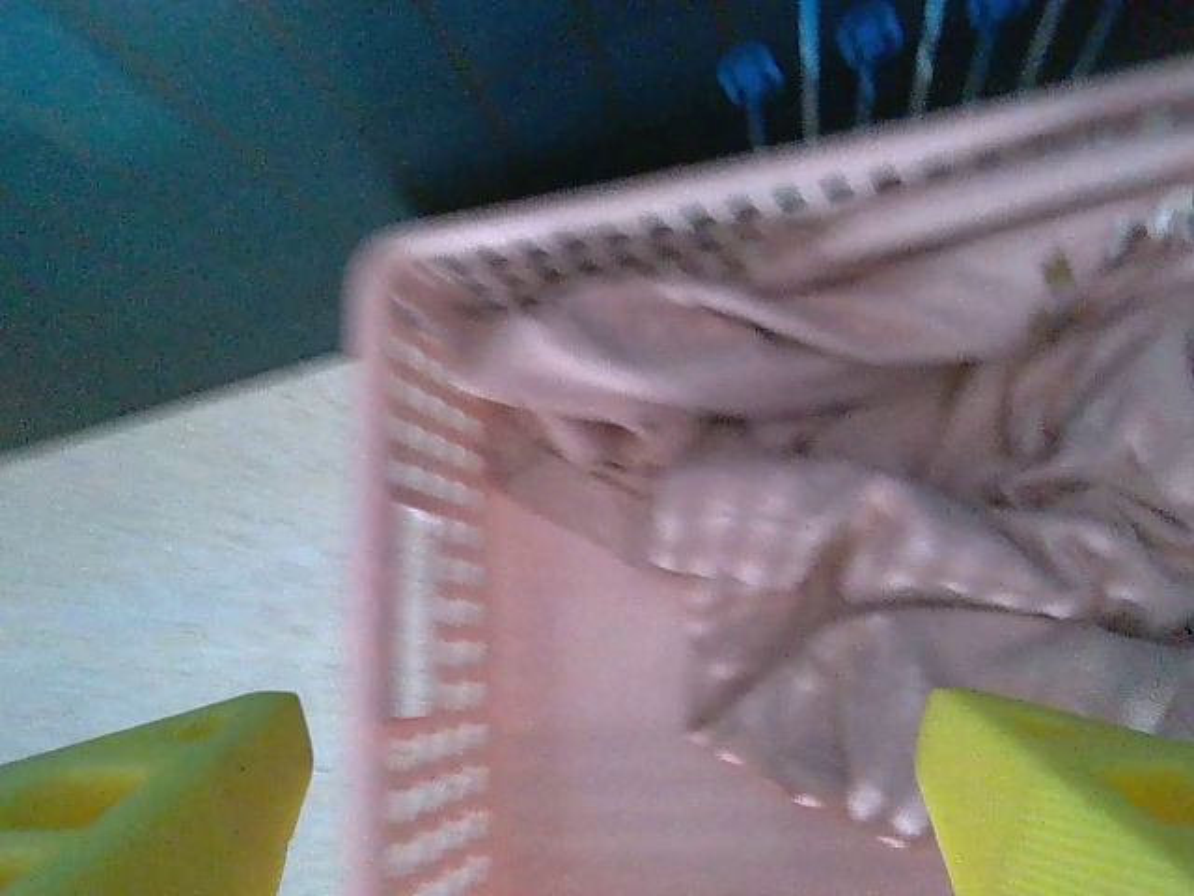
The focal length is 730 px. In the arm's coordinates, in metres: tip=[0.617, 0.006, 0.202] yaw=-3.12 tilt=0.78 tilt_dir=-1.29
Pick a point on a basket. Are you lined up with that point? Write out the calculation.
Basket: pixel (525, 764)
Spot straight below the gripper: (734, 689)
Error right in the image ~ -0.082 m
Error up in the image ~ -0.028 m
Image right, in the arm's axes = (cos(yaw), sin(yaw)) = (cos(-3.12), sin(-3.12)) = (-1.000, -0.022)
Image up, in the arm's axes = (-sin(yaw), cos(yaw)) = (0.022, -1.000)
Move = error right * image right + error up * image up = -0.082 * (-1.000, -0.022) + (-0.028) * (0.022, -1.000) = (0.081, 0.030) m
New position = tip + move = (0.617, 0.006) + (0.081, 0.030) = (0.698, 0.036) m
Length of the move = sqrt(0.081**2 + 0.030**2) = 0.086 m
Lined up (within 0.02 m)? 0.086 >= 0.02, so no
